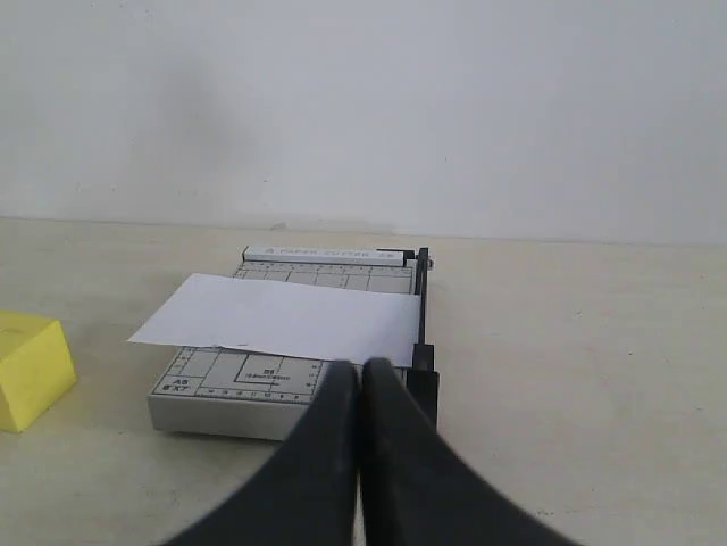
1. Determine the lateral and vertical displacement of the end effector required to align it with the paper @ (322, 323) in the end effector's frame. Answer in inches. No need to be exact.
1 in to the left, 6 in down
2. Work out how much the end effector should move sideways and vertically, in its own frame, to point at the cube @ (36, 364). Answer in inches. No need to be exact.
9 in to the left, 6 in down
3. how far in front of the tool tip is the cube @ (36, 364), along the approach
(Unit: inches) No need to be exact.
10 in
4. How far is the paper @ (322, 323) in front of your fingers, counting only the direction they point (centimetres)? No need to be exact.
31 cm
